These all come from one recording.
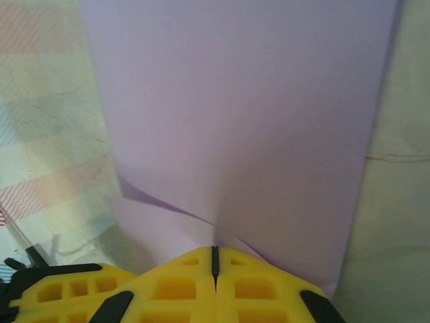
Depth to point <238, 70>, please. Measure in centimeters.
6.5

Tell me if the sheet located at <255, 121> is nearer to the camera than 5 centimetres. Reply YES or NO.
NO

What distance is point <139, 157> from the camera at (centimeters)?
11.0

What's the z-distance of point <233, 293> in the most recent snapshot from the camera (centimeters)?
6.3

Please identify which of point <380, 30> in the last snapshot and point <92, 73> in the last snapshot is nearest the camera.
point <380, 30> in the last snapshot

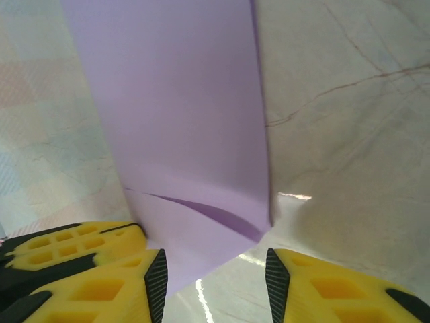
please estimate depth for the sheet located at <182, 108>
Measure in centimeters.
11.0

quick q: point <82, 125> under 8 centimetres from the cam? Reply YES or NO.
NO

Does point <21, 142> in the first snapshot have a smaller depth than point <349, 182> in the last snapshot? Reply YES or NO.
NO

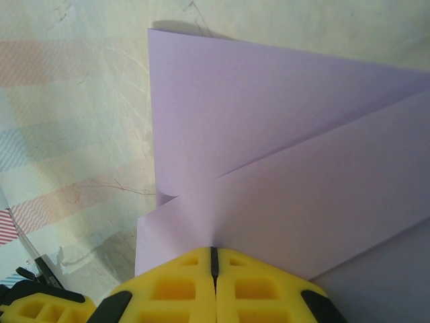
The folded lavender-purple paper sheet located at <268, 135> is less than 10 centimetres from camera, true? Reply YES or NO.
YES

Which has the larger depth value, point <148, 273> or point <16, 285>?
point <16, 285>

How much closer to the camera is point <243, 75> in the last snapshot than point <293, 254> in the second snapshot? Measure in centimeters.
2.1

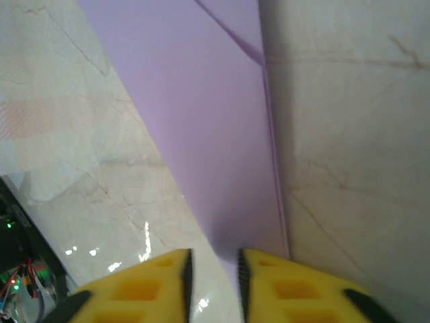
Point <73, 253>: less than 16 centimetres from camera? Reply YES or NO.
NO

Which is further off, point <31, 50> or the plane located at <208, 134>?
point <31, 50>

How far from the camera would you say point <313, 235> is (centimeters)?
7.3

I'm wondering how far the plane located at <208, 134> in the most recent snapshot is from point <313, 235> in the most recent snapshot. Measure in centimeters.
4.4

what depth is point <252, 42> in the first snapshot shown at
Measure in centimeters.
6.0

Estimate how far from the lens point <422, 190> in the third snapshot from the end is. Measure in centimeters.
6.9

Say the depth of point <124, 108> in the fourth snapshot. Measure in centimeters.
11.7

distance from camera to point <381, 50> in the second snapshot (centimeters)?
6.3

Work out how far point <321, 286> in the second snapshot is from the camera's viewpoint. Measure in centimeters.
7.1

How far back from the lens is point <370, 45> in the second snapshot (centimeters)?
6.4

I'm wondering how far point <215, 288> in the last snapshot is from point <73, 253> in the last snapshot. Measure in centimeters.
18.0

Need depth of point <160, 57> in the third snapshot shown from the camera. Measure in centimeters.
7.9

